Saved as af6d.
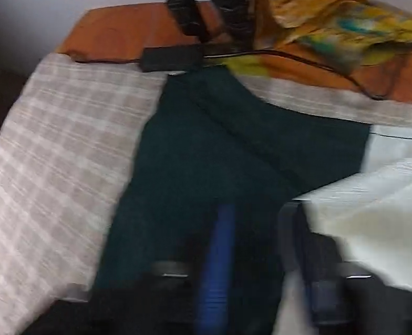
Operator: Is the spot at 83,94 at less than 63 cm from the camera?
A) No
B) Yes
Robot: B) Yes
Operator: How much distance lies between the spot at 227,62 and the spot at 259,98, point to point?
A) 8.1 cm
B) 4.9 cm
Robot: B) 4.9 cm
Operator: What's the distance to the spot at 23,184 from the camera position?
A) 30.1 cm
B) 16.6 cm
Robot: A) 30.1 cm
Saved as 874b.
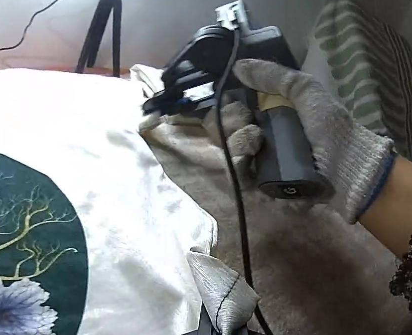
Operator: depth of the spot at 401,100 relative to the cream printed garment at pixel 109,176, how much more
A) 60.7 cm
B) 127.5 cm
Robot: A) 60.7 cm
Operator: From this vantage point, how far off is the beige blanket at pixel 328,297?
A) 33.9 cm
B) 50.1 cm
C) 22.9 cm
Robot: C) 22.9 cm
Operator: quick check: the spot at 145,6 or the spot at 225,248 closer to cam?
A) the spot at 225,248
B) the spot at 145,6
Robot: A) the spot at 225,248
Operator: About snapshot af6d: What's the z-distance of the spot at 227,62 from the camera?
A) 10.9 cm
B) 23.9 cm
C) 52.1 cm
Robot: B) 23.9 cm
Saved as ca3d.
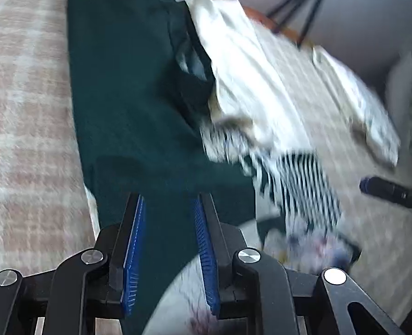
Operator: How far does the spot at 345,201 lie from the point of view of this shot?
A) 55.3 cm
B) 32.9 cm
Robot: B) 32.9 cm
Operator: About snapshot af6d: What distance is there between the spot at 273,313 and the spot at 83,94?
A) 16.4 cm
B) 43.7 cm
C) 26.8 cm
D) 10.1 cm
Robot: C) 26.8 cm
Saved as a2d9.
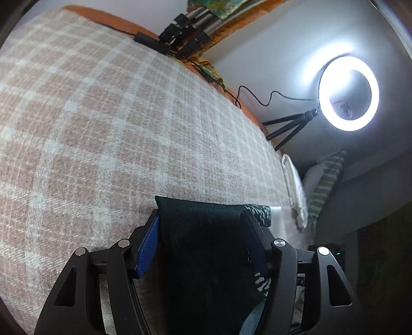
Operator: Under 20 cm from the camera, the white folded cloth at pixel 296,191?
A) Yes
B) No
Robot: B) No
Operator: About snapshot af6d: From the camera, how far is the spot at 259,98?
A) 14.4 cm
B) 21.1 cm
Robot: B) 21.1 cm
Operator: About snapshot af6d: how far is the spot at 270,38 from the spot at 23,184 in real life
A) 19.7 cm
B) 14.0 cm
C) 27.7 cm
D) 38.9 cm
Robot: C) 27.7 cm
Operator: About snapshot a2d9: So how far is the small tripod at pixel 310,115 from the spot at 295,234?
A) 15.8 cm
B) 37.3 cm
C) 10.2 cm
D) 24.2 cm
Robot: B) 37.3 cm
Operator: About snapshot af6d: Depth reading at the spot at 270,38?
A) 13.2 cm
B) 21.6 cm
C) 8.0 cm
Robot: B) 21.6 cm
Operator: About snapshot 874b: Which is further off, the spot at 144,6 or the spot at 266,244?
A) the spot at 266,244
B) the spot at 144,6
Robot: B) the spot at 144,6
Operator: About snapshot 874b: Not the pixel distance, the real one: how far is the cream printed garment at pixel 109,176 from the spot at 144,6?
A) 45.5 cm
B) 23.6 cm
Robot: A) 45.5 cm
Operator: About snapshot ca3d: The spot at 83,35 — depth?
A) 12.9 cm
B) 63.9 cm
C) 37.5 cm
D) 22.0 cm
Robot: D) 22.0 cm
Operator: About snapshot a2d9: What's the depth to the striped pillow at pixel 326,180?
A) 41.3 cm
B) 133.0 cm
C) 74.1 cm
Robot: C) 74.1 cm
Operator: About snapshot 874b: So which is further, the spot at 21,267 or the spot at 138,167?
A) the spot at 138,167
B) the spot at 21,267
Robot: A) the spot at 138,167
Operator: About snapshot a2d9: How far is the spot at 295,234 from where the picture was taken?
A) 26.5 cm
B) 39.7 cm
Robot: B) 39.7 cm
